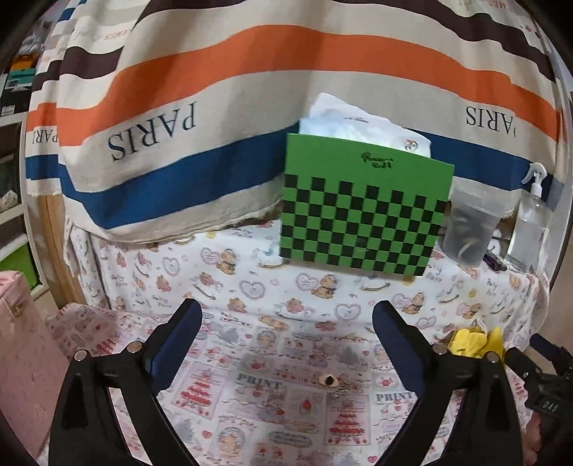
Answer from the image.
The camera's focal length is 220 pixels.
1. Which sits further from the lens, pixel (354, 93) or the striped towel at (251, 72)? If something is missing from the image, reply "can't see it".
pixel (354, 93)
2. what is distance of pixel (248, 309) to the camera
No need to be exact.
12 inches
